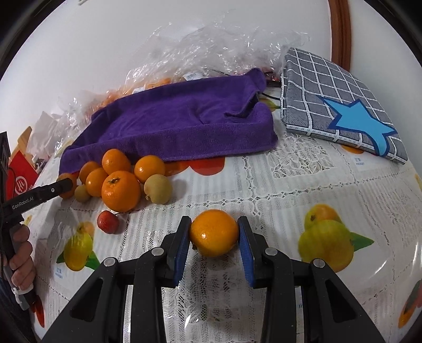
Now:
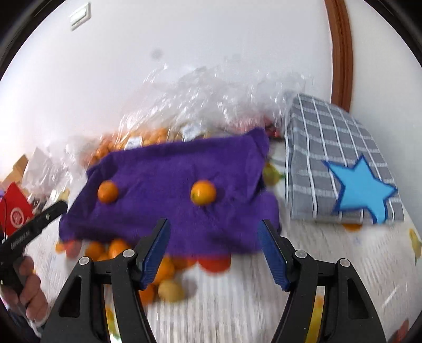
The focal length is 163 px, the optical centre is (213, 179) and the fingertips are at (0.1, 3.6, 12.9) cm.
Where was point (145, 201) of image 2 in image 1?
[146, 127]
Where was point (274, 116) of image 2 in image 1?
[272, 67]
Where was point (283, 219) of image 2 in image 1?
[278, 132]
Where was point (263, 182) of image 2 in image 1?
[257, 99]
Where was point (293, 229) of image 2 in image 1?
[290, 141]
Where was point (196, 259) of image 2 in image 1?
[188, 164]
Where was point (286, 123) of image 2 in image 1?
[282, 66]
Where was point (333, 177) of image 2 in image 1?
[328, 107]
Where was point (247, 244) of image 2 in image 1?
[243, 148]
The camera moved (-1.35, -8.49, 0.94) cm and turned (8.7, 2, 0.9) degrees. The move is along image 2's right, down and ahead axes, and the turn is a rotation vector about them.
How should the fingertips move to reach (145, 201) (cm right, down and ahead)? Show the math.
Match in image 1: (146, 127)
Lens distortion: too large to triangulate
Depth ≈ 25.0 cm
Right of the camera ≈ -11.3 cm
Down from the camera ≈ 3.6 cm
Offset = (right, down, depth) − fingertips = (-11.3, 3.6, 25.0) − (0.1, 3.6, 12.9) = (-11.4, 0.0, 12.1) cm
Between the fingers? no
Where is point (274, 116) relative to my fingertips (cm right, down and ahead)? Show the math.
Match in image 1: (272, 67)
Lens distortion: too large to triangulate
Depth ≈ 28.7 cm
Right of the camera ≈ 11.8 cm
Down from the camera ≈ -12.3 cm
Offset = (right, down, depth) − fingertips = (11.8, -12.3, 28.7) − (0.1, 3.6, 12.9) = (11.7, -15.9, 15.8) cm
Between the fingers? no
